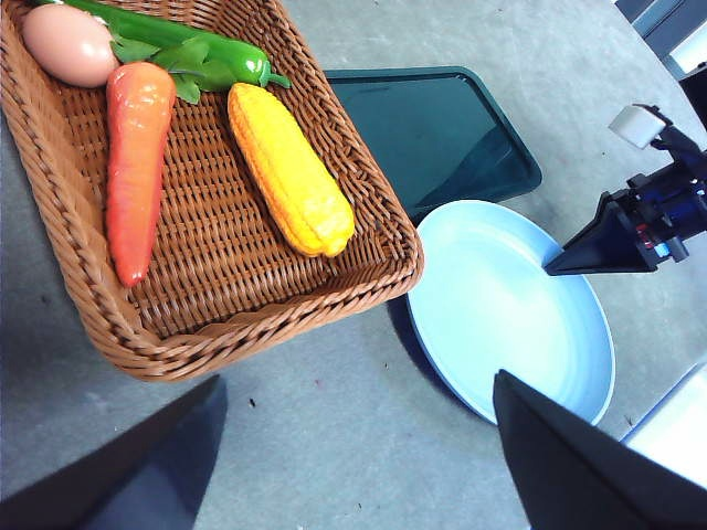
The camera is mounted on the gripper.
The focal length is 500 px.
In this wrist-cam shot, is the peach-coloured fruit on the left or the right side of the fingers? left
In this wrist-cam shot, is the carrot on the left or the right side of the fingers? left
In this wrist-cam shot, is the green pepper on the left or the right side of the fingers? left
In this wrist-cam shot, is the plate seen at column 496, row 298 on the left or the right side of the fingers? right
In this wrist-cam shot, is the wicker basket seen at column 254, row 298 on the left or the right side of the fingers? left
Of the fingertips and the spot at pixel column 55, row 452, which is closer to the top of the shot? the fingertips
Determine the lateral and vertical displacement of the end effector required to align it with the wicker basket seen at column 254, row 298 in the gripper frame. left by 6.7 cm; down by 5.7 cm
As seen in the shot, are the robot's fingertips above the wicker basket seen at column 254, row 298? no
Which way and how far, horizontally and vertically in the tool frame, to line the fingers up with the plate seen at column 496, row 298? right by 11.2 cm; down by 10.3 cm
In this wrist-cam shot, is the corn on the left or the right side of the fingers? left
